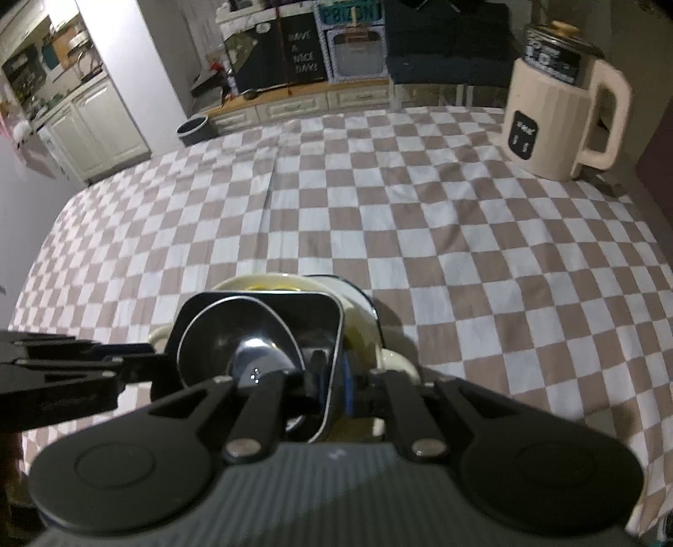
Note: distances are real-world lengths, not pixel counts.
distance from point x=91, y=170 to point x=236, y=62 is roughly 1.64 meters
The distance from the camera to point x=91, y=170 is 1.98 meters.
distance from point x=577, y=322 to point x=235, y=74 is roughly 2.18 meters
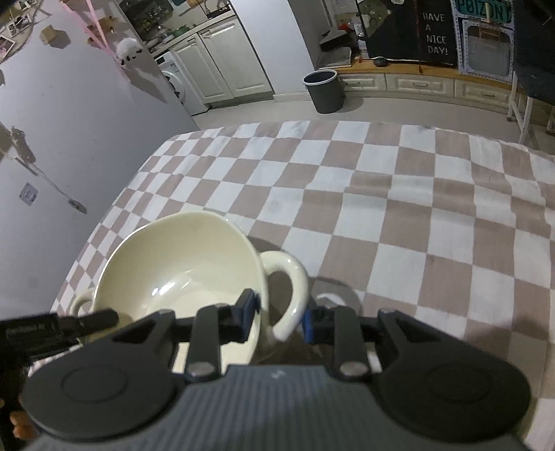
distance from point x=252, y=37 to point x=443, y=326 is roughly 2.06 meters
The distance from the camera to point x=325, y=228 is 0.21 meters.
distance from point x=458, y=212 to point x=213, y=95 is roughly 2.59 meters
